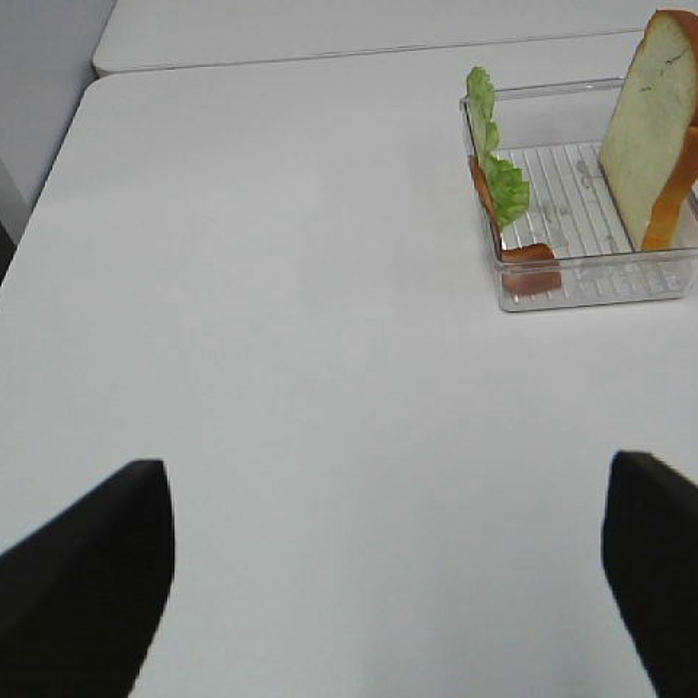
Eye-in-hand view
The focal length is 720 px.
Side of the bread slice the gripper is on (as seen in the image): left
For the lettuce leaf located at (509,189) to get to the bread slice, it must be dragged across the image to the right.
